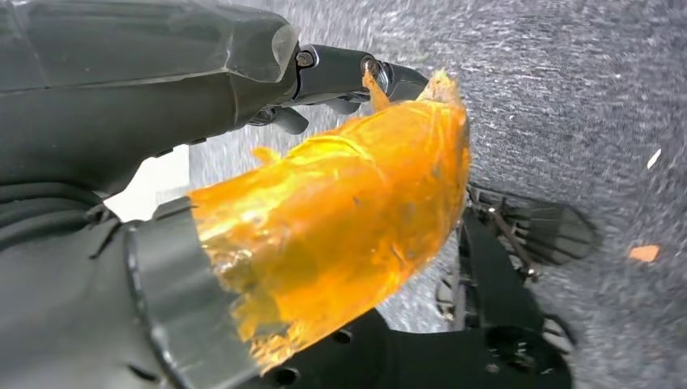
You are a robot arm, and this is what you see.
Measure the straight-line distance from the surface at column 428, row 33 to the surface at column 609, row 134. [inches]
about 9.2 in
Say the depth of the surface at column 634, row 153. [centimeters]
about 33.4 cm
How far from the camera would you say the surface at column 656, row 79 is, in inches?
about 12.3 in
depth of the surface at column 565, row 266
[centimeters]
about 38.5 cm
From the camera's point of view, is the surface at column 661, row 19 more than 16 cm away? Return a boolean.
true
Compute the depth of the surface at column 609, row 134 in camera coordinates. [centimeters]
about 34.5 cm
